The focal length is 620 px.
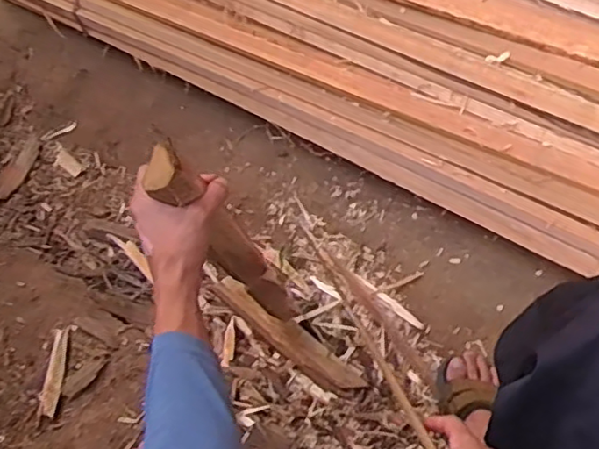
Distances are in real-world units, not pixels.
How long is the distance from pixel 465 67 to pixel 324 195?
1.093 feet

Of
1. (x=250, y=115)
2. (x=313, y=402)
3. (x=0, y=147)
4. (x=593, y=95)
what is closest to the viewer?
(x=593, y=95)

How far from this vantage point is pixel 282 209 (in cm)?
109.1

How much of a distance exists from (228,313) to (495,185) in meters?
0.48

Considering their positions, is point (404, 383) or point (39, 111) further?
point (39, 111)

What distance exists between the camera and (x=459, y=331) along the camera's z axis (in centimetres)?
94.6

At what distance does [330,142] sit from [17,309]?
57.1 cm

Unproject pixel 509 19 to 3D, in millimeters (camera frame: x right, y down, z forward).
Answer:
(276, -269, 814)

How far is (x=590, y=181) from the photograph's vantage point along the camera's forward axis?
789mm

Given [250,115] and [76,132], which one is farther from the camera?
[76,132]

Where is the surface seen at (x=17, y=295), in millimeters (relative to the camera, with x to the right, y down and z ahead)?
(-467, 118, 1013)

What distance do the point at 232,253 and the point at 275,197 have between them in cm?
38.9

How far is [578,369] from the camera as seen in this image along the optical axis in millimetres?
448

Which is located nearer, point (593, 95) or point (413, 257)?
point (593, 95)

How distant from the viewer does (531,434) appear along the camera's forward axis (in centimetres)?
50.4

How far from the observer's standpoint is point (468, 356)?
92.3 cm

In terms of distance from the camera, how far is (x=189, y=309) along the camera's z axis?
555 mm

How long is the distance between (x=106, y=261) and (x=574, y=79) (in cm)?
79.9

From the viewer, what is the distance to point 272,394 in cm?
94.1

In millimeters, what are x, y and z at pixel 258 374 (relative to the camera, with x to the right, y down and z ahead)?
(-64, 232, 955)

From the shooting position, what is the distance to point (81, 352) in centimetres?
92.6

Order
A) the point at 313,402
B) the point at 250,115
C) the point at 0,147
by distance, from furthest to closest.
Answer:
the point at 0,147 → the point at 250,115 → the point at 313,402

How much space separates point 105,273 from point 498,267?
65.7 centimetres
